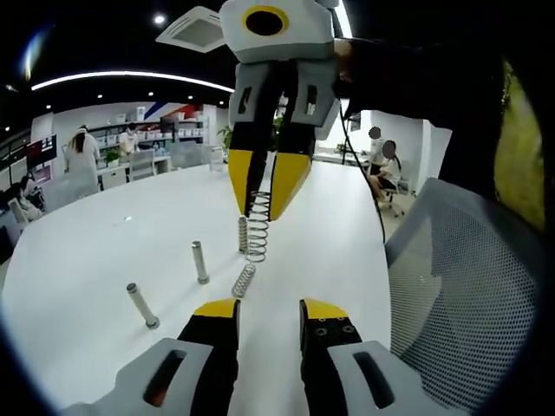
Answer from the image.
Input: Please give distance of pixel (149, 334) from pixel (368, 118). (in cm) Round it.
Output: 559
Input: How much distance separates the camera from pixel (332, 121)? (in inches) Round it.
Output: 4
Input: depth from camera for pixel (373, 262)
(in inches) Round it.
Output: 10
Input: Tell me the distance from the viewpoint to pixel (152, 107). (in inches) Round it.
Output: 157
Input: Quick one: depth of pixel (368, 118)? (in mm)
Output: 4083
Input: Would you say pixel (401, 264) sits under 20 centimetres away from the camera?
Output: No.
